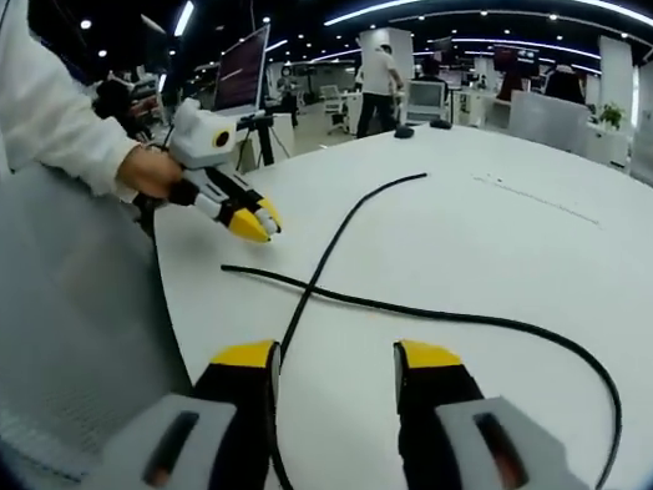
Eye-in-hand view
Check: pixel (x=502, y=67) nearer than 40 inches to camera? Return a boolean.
false
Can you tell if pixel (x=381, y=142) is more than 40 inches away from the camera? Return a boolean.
false
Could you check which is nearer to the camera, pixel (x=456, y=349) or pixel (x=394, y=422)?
pixel (x=394, y=422)
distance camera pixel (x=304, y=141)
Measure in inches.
~171.3 inches
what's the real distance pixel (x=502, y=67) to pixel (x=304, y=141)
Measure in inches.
~133.1 inches
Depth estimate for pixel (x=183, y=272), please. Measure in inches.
~12.6 inches
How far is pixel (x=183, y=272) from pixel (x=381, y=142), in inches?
~26.9 inches
